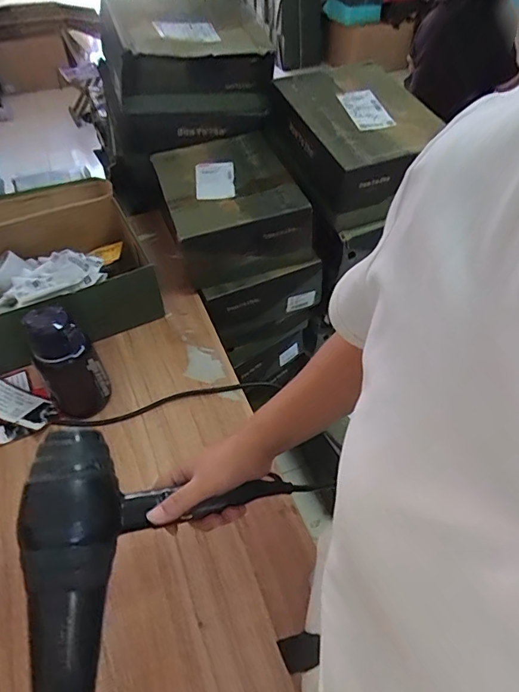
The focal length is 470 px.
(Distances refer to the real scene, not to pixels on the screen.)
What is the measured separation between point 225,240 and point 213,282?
0.093 m

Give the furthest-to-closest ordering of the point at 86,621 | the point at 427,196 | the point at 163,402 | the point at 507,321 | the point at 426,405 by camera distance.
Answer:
1. the point at 163,402
2. the point at 86,621
3. the point at 427,196
4. the point at 426,405
5. the point at 507,321

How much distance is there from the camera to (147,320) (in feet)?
2.960

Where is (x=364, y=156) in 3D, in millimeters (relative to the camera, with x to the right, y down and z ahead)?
(183, -330, 827)

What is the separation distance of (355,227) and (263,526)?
0.560m

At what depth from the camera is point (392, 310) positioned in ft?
0.843

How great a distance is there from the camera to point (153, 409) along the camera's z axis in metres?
0.772

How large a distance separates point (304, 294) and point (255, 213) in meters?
0.227

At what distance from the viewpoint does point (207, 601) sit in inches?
22.87

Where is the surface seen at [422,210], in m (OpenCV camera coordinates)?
(0.086, -0.071, 0.251)

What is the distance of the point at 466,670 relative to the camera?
19.0cm

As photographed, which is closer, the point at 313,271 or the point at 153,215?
the point at 313,271

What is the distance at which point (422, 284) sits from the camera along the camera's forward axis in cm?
24.0

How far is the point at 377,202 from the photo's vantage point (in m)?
0.870

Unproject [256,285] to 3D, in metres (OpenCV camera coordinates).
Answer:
(-0.005, -0.123, 0.965)

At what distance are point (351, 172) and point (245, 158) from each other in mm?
302

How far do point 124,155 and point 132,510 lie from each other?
31.92 inches

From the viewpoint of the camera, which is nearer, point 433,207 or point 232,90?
point 433,207

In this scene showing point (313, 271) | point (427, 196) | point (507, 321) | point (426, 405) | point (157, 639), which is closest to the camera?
point (507, 321)

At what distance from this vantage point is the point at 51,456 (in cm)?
43.1

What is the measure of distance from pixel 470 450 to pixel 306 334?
1.082 metres

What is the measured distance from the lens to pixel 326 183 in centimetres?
87.2
